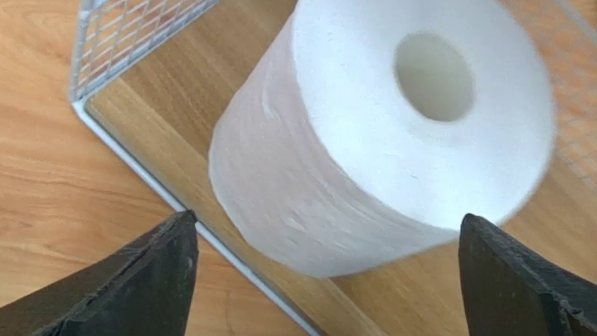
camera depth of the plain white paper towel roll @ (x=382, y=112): 19.4 centimetres
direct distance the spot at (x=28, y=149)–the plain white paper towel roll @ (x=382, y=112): 15.9 centimetres
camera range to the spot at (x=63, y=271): 25.1 centimetres
